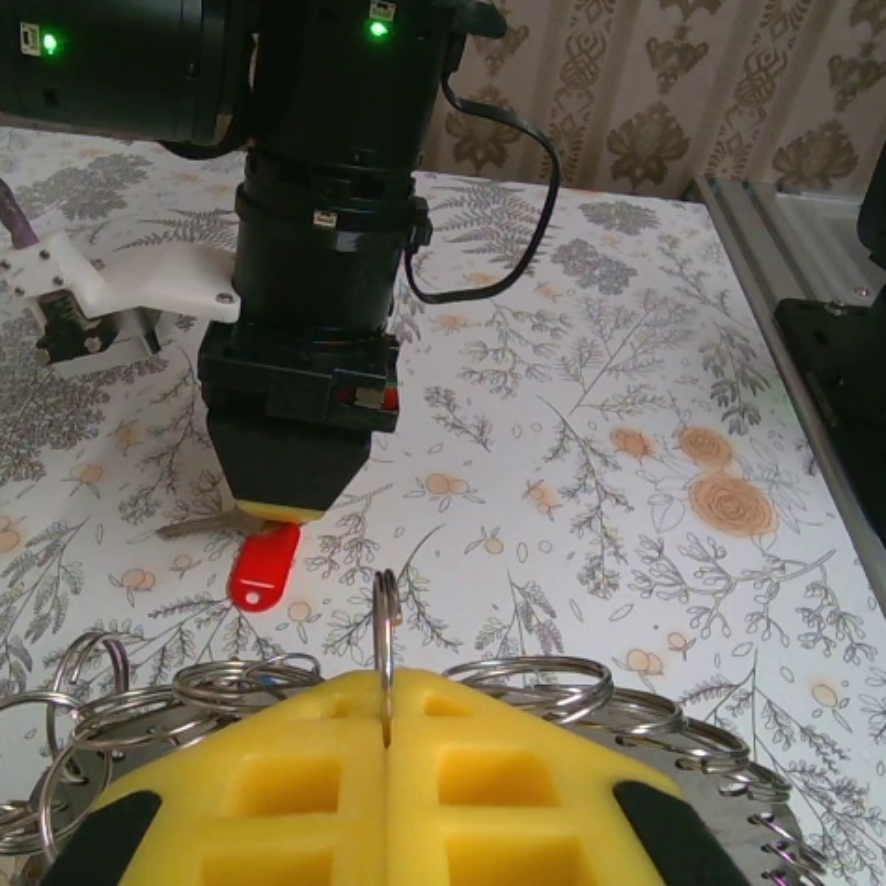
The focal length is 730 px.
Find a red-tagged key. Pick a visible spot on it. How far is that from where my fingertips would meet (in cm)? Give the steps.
Where the fingertips would meet: pixel (385, 705), depth ~ 9.4 cm
Red-tagged key: pixel (267, 554), depth ~ 30.0 cm
Forward = object depth - fingertip depth = 30.0 - 9.4 = 20.6 cm
Right of the fingertips ~ -4.5 cm
Down from the fingertips ~ 1.3 cm
Straight-line distance = sqrt(forward**2 + right**2 + down**2) = sqrt(20.6**2 + (-4.5)**2 + 1.3**2) = 21.1 cm
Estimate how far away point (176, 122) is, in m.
0.200
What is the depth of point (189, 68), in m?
0.189
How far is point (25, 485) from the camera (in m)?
0.329
